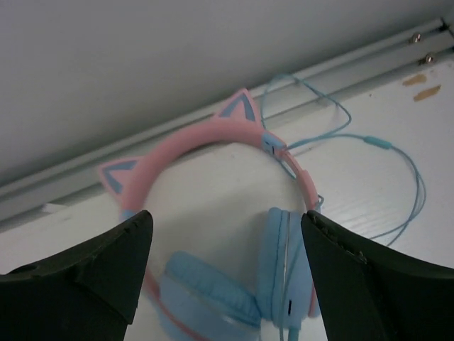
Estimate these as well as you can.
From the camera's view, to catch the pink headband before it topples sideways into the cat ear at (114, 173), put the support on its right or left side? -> Left.
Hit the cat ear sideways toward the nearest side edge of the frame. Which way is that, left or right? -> Left.
